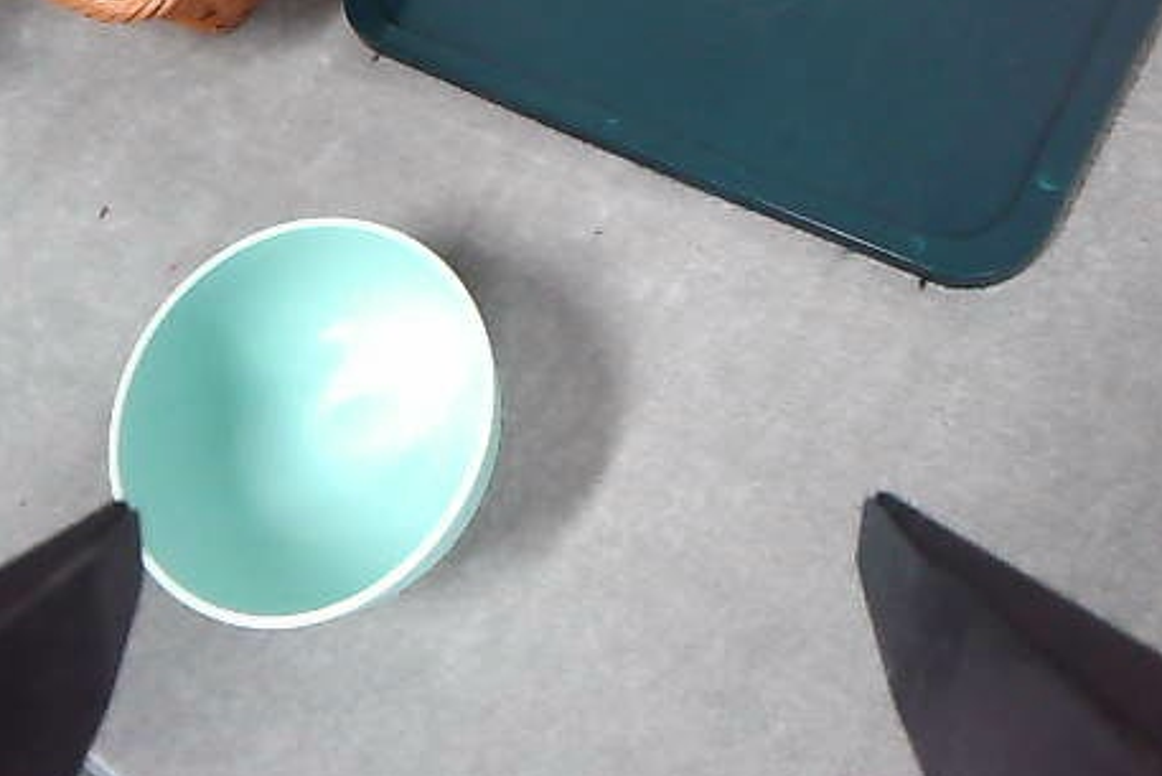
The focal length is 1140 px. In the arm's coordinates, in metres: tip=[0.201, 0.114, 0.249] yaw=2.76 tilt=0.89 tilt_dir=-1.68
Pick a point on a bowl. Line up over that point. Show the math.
Bowl: pixel (311, 423)
Going straight down, the gripper lands at: (757, 727)
Offset right in the image ~ -0.139 m
Offset up in the image ~ 0.096 m
Image right, in the arm's axes = (cos(yaw), sin(yaw)) = (cos(2.76), sin(2.76)) = (-0.928, 0.372)
Image up, in the arm's axes = (-sin(yaw), cos(yaw)) = (-0.372, -0.928)
Move = offset right * image right + offset up * image up = -0.139 * (-0.928, 0.372) + 0.096 * (-0.372, -0.928) = (0.093, -0.141) m
Goal = tip + move = (0.201, 0.114) + (0.093, -0.141) = (0.294, -0.027) m
Length of the move = sqrt(0.093**2 + (-0.141)**2) = 0.169 m
Lined up to begin with (within 0.02 m)? 0.169 >= 0.02, so no
